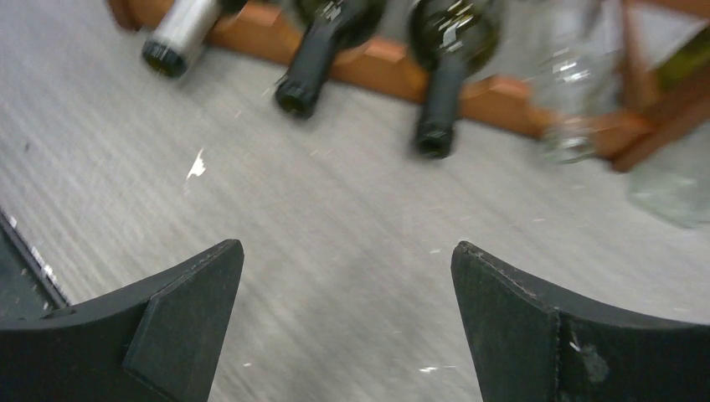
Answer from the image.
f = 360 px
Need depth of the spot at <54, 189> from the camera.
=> about 21.9 cm
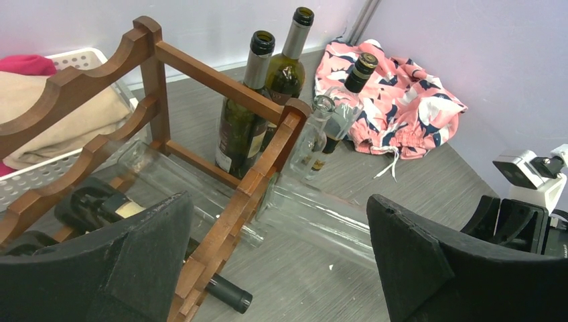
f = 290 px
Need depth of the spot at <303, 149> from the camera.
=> about 42.8 cm
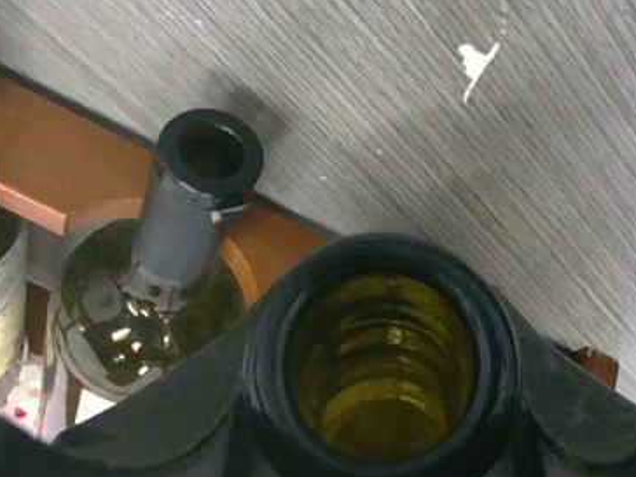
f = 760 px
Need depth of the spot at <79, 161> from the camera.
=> about 26.4 cm
